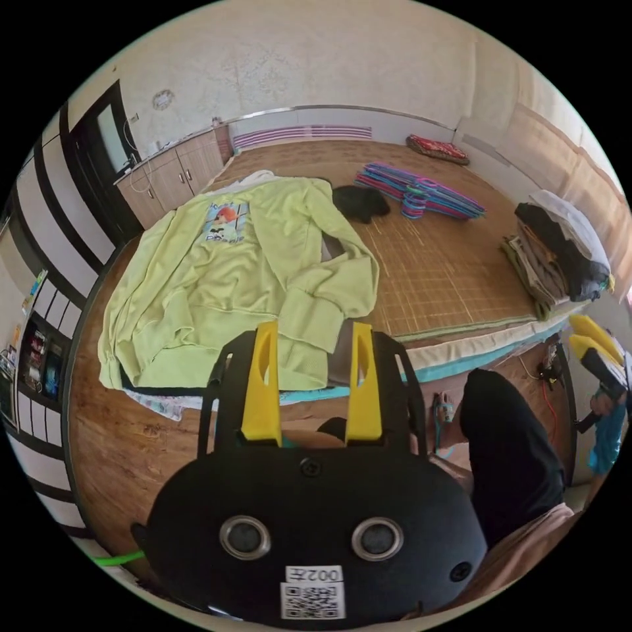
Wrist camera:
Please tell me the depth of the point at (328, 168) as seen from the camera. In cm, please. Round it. About 72 cm.
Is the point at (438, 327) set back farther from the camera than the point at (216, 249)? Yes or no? no
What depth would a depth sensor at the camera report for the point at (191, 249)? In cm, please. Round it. It's about 36 cm away.
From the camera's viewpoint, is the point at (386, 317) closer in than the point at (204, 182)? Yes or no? yes
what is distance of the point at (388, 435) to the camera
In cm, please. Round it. Around 6 cm.
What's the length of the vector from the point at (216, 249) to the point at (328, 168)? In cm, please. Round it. About 73 cm, straight-line.
